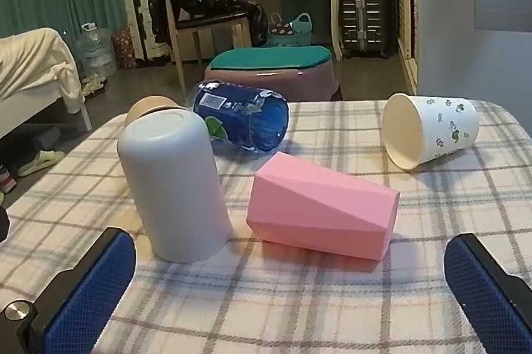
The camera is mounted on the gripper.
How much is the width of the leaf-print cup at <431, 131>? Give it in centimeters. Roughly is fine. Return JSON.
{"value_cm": 6}
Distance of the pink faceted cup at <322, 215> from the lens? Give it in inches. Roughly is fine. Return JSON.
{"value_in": 9}
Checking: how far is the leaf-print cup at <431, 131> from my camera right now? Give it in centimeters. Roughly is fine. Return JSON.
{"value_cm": 31}
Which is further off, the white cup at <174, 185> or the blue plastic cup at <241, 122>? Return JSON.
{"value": "blue plastic cup"}
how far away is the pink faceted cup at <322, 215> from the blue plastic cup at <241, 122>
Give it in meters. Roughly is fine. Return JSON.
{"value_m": 0.17}
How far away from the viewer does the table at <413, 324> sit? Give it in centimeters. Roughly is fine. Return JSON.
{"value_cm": 19}
